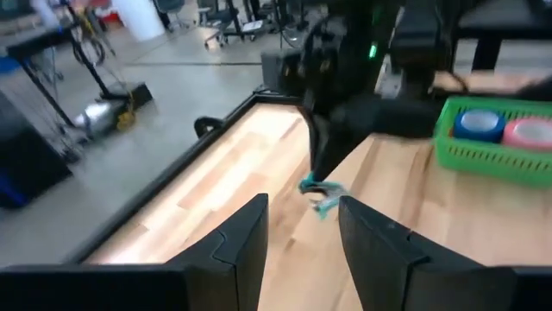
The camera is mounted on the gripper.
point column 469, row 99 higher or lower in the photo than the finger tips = higher
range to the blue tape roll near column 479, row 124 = 39.3 cm
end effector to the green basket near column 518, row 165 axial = 23.1 cm
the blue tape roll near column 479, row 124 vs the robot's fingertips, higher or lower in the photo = higher
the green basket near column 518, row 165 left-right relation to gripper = right
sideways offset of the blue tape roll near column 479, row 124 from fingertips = 27.5 cm right
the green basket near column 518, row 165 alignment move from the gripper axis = 29.4 cm right, then 7.2 cm down
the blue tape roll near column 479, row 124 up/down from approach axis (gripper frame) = 3.4 cm down
